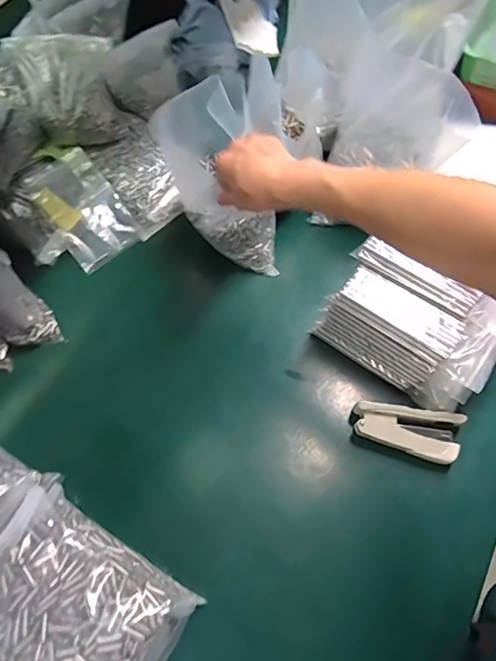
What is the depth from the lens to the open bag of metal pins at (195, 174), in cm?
62.3
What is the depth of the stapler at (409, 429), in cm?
55.8
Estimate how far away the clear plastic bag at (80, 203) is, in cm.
68.2
